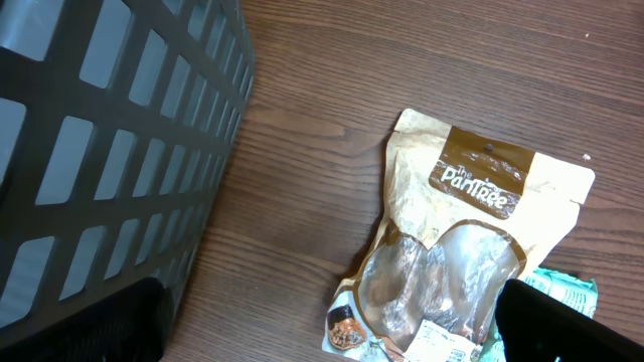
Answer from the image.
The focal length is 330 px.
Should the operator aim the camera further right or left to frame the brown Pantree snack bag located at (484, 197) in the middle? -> right
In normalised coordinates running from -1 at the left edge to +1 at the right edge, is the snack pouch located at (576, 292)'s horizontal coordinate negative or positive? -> positive
